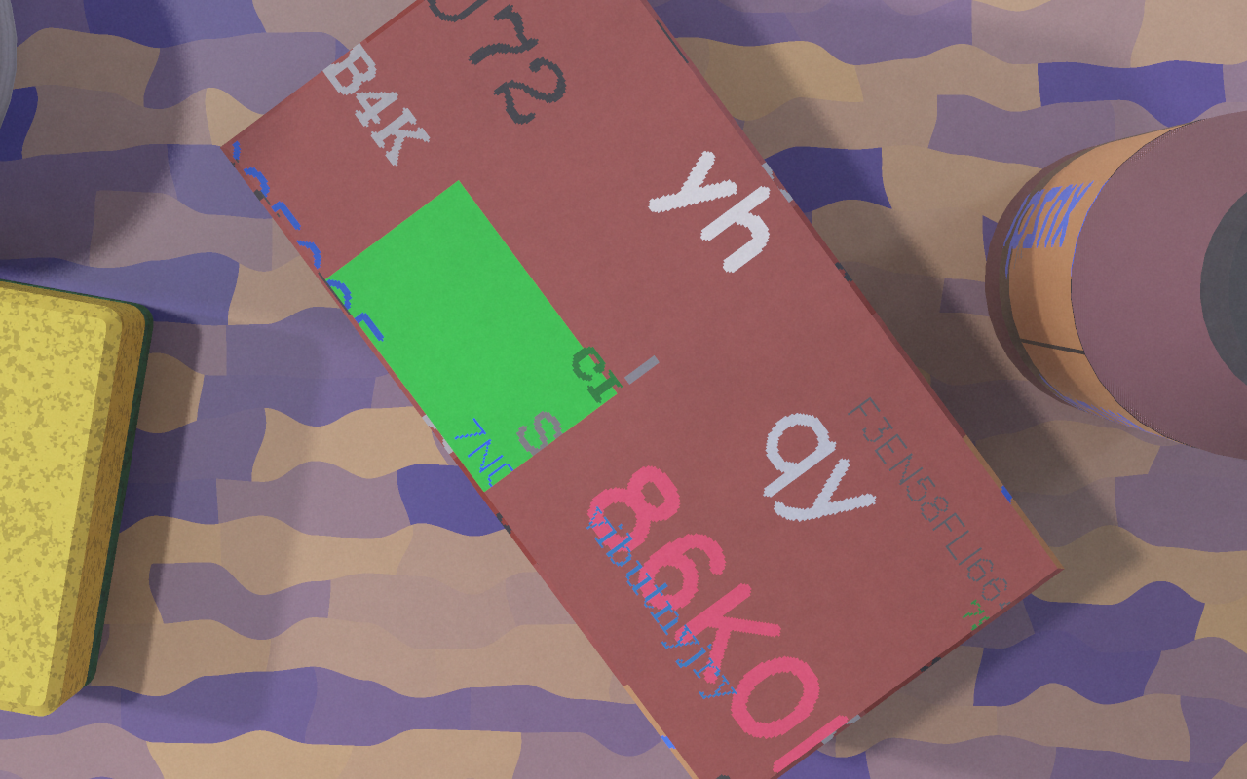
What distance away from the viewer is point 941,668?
392mm

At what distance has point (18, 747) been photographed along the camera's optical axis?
39.2 centimetres

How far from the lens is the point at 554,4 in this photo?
311mm

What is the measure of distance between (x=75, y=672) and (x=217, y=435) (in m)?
0.046

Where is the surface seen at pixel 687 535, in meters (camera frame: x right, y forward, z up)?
(0.009, 0.315, -0.020)

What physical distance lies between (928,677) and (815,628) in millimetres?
82

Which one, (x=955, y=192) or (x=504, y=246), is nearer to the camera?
(x=504, y=246)

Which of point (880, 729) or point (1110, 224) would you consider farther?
point (880, 729)

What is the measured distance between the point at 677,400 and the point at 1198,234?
2.93 inches

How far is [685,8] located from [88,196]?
4.17 inches

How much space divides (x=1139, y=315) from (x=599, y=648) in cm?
8.6

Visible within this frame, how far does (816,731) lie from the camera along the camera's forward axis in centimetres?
31.7

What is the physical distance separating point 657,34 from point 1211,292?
3.36 inches

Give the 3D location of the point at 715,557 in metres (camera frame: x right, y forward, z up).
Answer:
(0.013, 0.316, -0.023)

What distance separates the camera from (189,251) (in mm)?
387

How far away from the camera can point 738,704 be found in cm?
31.7

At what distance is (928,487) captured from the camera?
31.5 centimetres

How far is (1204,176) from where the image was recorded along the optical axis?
28.8 centimetres

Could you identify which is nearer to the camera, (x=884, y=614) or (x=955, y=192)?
(x=884, y=614)

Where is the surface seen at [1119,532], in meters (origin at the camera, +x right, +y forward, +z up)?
(0.085, 0.390, -0.024)

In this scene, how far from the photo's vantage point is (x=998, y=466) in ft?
1.278
